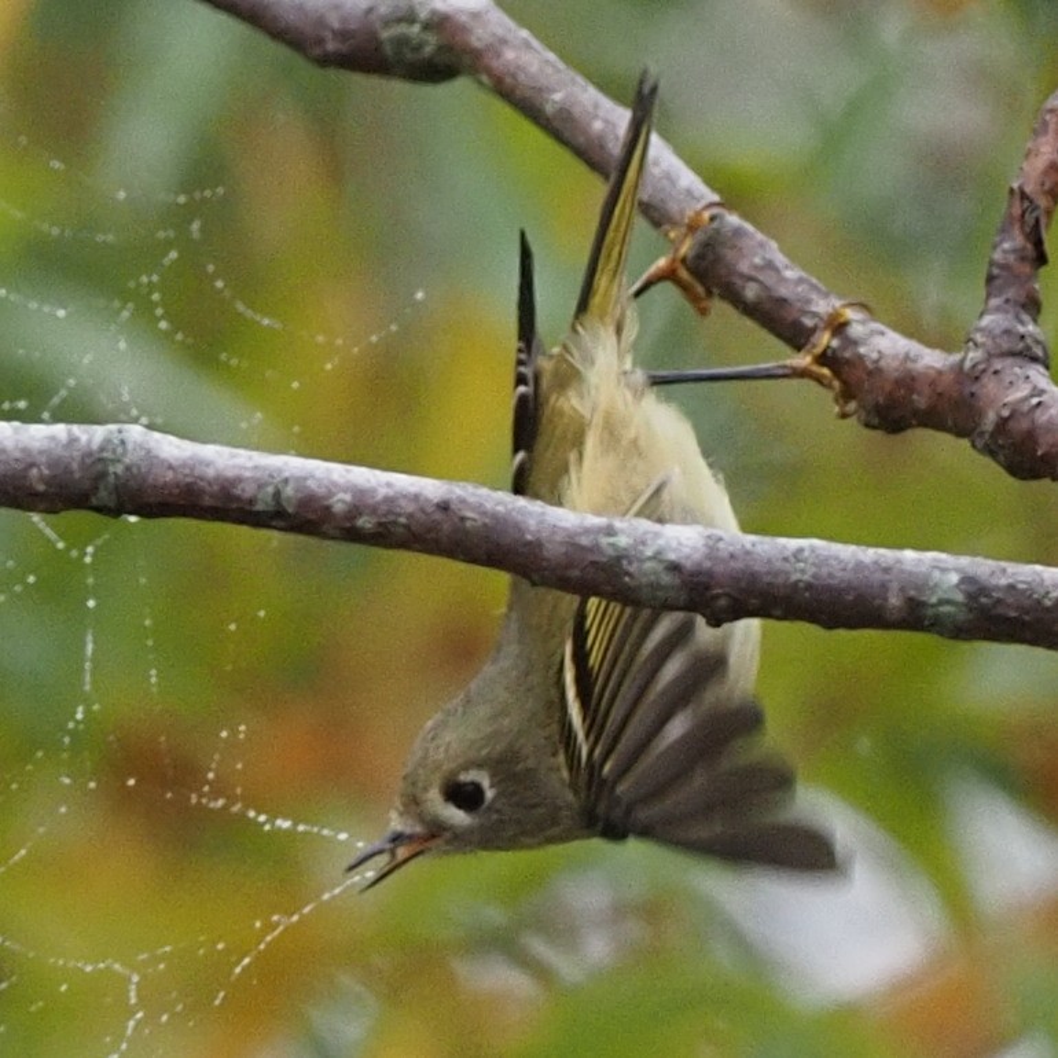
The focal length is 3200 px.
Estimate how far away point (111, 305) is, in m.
0.395
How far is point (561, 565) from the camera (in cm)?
27.5
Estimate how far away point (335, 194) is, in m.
0.442
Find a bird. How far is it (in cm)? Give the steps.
Position in the image: (601, 660)
Edge pixels: (601, 836), (645, 72)
Size in the image = sqrt((645 - 601)^2 + (836 - 72)^2) = 765 px
True size: about 9.2 cm
Depth = focal length * true size / size in the image = 3200 * 9.2 / 765 = 38.5 cm
